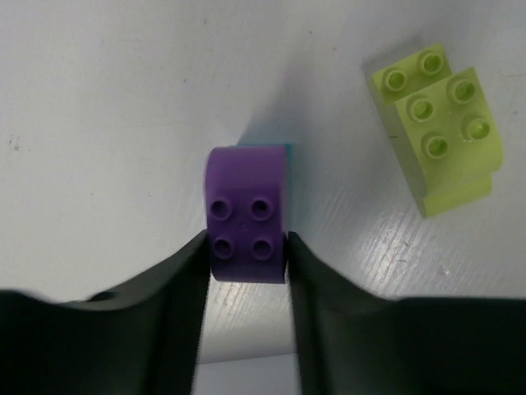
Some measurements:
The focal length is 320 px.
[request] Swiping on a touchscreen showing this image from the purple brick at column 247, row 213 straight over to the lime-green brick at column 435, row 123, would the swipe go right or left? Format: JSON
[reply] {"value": "right"}
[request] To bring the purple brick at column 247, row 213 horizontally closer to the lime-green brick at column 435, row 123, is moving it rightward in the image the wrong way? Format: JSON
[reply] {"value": "no"}
